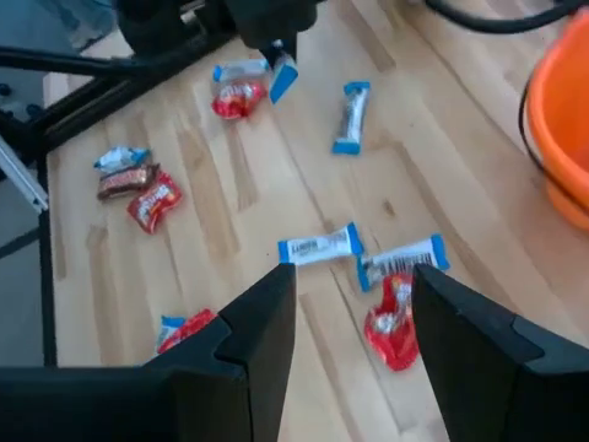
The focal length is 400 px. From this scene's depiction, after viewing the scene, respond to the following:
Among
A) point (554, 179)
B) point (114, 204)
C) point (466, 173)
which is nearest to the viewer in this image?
point (554, 179)

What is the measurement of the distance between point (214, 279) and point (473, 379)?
0.419 meters

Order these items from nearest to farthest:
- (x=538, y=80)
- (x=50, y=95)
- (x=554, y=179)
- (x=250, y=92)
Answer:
(x=538, y=80) < (x=554, y=179) < (x=250, y=92) < (x=50, y=95)

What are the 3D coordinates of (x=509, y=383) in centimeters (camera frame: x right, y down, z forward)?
(3.5, 2.6, 6.2)

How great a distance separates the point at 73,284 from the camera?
0.552 meters

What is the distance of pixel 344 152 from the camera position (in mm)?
462

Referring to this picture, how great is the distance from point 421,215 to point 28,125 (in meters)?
0.619

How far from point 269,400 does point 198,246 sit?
1.440ft

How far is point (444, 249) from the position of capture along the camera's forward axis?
37.8 centimetres

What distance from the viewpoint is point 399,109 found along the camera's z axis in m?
0.457

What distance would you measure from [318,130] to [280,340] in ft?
1.421

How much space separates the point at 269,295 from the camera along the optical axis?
84mm

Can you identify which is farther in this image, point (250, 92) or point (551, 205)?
point (250, 92)

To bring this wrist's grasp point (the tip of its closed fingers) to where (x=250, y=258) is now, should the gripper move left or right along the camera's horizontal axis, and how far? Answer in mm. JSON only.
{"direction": "left", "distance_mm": 68}

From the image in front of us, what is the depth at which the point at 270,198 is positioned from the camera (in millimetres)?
481

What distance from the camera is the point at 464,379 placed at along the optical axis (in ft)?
0.250

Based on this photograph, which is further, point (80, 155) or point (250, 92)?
point (80, 155)

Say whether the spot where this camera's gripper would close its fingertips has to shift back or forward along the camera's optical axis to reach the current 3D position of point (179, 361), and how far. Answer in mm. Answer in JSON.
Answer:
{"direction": "back", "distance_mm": 47}

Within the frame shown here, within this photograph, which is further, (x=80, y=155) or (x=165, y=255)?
(x=80, y=155)

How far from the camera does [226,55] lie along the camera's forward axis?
604 millimetres

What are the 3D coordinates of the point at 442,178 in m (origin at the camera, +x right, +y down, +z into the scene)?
(0.155, -0.044, 0.407)

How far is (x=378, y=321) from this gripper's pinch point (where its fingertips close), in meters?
0.277

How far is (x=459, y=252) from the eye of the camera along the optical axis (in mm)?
375

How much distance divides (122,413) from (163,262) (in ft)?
1.625

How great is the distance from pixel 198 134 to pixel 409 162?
11.72 inches

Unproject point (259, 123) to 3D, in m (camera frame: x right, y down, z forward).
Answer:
(-0.045, -0.128, 0.530)

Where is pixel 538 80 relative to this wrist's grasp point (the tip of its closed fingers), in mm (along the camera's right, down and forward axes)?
(153, -117, 159)
